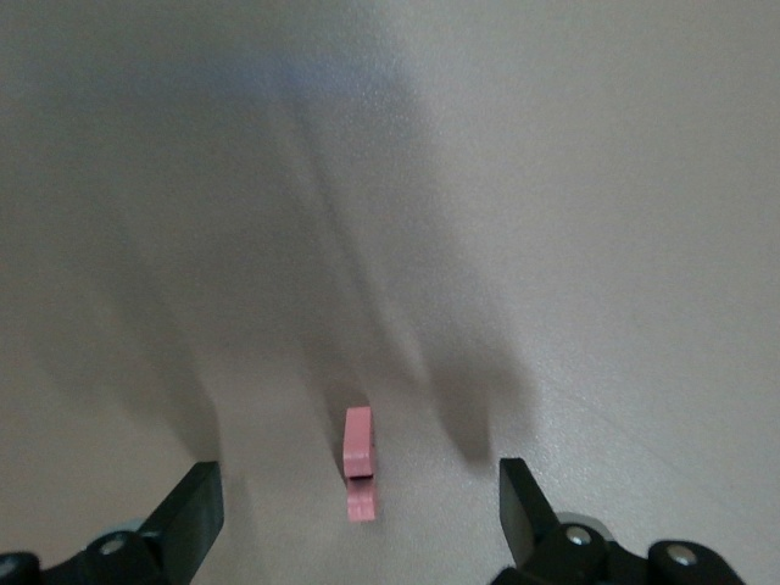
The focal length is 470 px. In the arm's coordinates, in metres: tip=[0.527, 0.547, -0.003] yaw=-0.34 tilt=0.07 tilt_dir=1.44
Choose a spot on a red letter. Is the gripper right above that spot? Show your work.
Red letter: pixel (358, 463)
Spot straight below the gripper: (361, 466)
Error right in the picture: about 0.001 m
Error up in the picture: about 0.009 m
Picture right, in the arm's axes = (cos(yaw), sin(yaw)) = (cos(-0.34), sin(-0.34)) = (0.943, -0.333)
Picture up, in the arm's axes = (-sin(yaw), cos(yaw)) = (0.333, 0.943)
Move = error right * picture right + error up * picture up = 0.001 * (0.943, -0.333) + 0.009 * (0.333, 0.943) = (0.004, 0.008) m
Goal = tip + move = (0.527, 0.547) + (0.004, 0.008) = (0.531, 0.555) m
Length of the move = sqrt(0.004^2 + 0.008^2) = 0.009 m
Lined up (within 0.02 m)? 0.009 < 0.02, so yes
